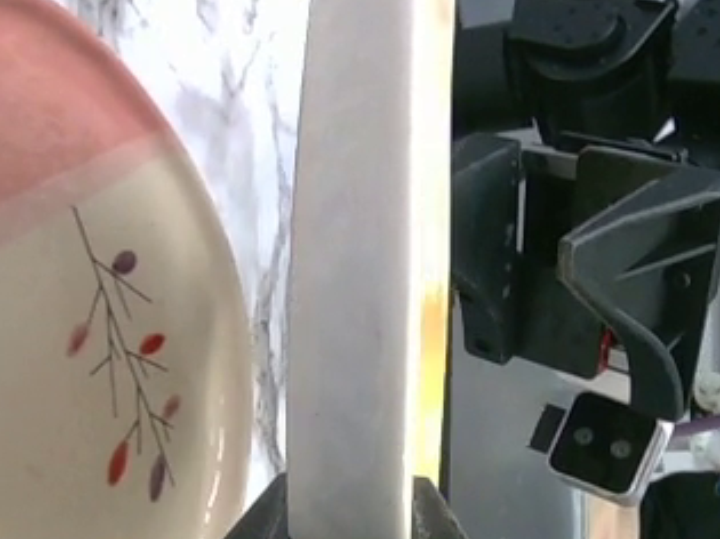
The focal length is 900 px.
Prompt: Need depth of point 145,517 from the camera. Answer in centimetres. Leave out the unit.
Response: 27.4

Prompt: Quick one: point 718,510 or point 376,19, which is farther out from the camera?
Response: point 718,510

Prompt: Tell me how far into the scene point 682,206 sits, measured from the camera. Answer in centimetres. Leave out the unit.
Response: 30.2

